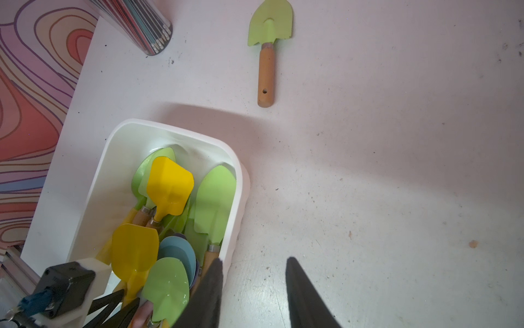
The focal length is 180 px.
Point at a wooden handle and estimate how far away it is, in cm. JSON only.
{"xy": [266, 65], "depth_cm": 27.1}
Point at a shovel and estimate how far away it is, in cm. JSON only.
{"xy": [135, 239], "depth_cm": 25.8}
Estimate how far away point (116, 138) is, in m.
0.290
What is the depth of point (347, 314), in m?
0.210
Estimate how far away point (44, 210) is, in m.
0.443
